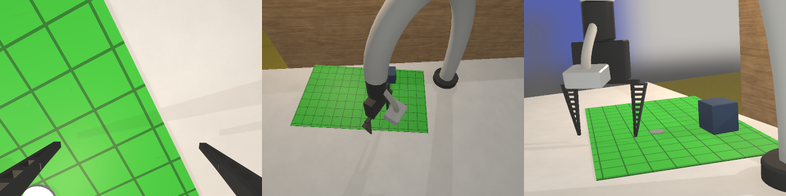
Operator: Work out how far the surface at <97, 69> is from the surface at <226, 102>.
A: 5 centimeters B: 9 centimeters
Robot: B
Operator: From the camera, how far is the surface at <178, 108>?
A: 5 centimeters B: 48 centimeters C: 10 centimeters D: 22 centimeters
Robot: C
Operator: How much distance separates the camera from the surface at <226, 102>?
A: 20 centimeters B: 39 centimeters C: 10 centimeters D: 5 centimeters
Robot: C
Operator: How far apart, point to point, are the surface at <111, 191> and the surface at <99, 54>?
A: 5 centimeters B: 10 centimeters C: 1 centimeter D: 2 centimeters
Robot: B
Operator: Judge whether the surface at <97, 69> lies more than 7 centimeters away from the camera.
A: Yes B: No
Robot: A
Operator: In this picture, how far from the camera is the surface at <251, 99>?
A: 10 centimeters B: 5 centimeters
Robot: A
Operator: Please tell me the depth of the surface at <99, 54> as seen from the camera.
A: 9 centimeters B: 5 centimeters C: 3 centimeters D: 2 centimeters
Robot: A
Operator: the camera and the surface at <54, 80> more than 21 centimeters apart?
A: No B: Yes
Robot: A
